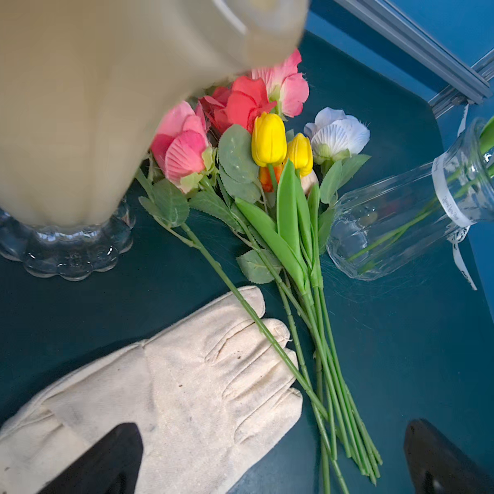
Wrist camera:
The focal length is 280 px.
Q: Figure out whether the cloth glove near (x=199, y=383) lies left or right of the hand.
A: Left.
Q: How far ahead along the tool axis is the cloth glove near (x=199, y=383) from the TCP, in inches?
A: 4.0 in.
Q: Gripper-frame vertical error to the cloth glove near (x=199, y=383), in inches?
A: Down by 3.9 in.
